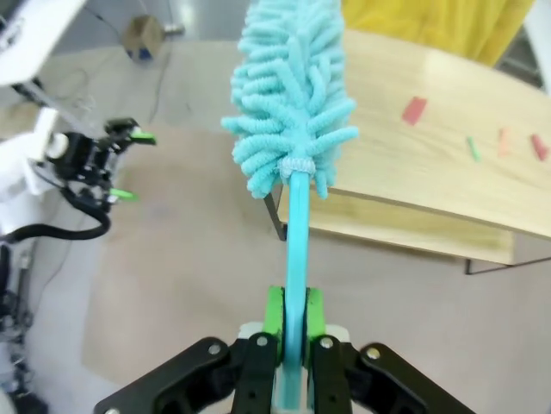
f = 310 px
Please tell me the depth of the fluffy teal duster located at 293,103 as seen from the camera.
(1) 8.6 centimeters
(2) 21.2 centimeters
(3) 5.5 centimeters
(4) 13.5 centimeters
(4)
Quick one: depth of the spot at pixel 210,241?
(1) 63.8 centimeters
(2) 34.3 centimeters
(1)
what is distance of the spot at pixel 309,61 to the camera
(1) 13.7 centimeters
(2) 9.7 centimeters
(1)
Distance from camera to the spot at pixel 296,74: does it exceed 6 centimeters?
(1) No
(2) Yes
(2)
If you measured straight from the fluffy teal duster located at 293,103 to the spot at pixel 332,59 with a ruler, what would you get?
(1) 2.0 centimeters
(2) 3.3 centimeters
(2)
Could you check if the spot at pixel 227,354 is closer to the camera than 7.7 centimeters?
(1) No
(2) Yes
(1)
